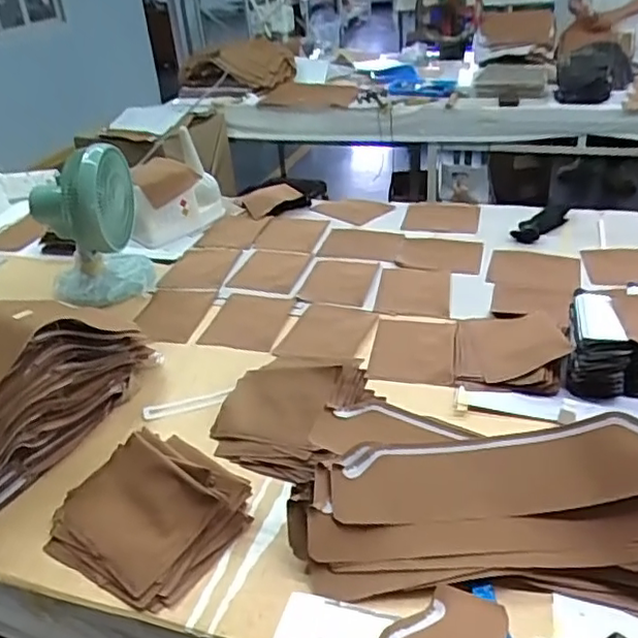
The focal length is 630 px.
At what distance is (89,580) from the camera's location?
755 mm

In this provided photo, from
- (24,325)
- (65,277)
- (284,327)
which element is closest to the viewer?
(24,325)

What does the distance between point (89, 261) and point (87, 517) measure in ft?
2.492

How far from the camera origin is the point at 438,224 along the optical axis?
1601 mm

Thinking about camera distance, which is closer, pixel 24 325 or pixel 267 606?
pixel 267 606

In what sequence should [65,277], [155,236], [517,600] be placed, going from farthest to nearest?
[155,236] → [65,277] → [517,600]

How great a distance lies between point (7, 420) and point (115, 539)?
242 mm

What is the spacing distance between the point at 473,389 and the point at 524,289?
0.382 meters

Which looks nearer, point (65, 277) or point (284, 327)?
point (284, 327)

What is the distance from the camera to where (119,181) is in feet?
4.393

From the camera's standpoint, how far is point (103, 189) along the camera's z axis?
4.217 feet

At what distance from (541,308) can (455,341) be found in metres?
0.213

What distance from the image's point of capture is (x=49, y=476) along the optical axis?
918 millimetres

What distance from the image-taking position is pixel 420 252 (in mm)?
1455

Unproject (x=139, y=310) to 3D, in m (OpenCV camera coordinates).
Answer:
(-0.374, -0.018, 1.320)

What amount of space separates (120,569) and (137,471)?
0.411 ft

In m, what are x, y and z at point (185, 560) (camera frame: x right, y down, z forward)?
(-0.158, 0.285, 0.749)

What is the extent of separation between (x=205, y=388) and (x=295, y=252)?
1.654 feet

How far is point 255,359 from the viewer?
3.698ft

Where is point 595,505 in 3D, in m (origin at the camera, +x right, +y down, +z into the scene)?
(0.310, 0.209, 0.710)

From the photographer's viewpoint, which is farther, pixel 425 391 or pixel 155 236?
pixel 155 236

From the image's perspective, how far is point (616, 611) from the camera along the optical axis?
2.213 feet

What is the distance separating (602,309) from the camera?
1.052m
